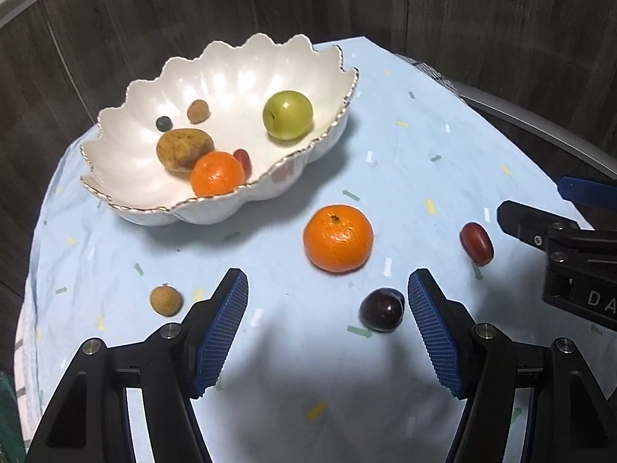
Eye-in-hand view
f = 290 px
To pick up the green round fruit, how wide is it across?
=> The span of the green round fruit from edge to edge is 4.7 centimetres.
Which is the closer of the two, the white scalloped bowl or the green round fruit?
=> In the comparison between the white scalloped bowl and the green round fruit, the closer to the camera is the green round fruit.
